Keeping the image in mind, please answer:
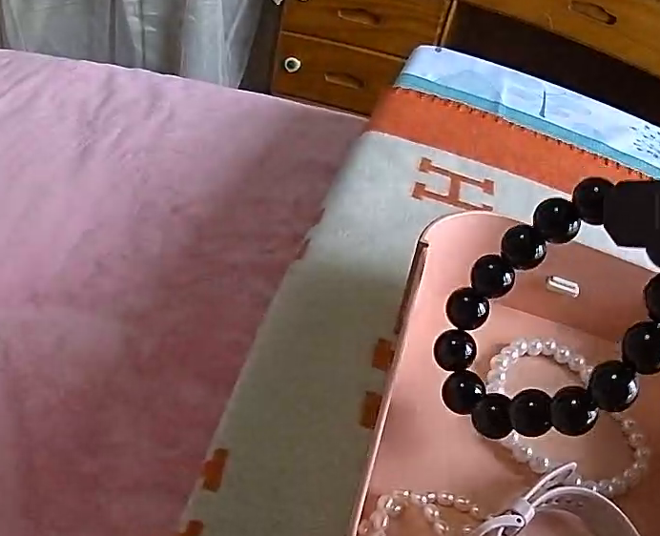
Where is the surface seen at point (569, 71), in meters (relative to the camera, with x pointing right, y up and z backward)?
(0.481, 0.446, -1.138)

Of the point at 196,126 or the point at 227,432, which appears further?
the point at 196,126

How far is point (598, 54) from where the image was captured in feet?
3.517

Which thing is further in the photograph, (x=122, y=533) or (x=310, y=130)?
(x=310, y=130)

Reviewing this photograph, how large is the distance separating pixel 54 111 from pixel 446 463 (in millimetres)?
601

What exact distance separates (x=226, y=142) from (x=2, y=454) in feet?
1.177

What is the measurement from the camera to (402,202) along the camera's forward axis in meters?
0.314

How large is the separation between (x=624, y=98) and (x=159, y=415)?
44.73 inches

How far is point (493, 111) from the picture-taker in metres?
0.424

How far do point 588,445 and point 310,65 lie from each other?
3.817 ft

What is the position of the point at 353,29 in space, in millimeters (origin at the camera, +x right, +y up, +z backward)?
(30, 503, -1157)

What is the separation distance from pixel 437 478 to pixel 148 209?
37.8 cm

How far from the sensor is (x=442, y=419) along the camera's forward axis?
0.212 m

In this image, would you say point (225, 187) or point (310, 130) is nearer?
point (225, 187)

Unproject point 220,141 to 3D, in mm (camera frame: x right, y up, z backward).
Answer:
(-109, 128, -571)

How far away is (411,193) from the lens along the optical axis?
0.322 metres

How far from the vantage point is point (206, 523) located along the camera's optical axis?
6.94 inches

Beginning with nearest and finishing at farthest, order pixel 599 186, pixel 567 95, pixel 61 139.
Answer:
pixel 599 186 → pixel 567 95 → pixel 61 139

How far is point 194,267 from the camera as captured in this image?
44.6cm

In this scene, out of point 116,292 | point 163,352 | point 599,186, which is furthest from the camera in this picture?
point 116,292

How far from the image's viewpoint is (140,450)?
330mm

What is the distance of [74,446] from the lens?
32.6cm

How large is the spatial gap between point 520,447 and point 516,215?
160 millimetres
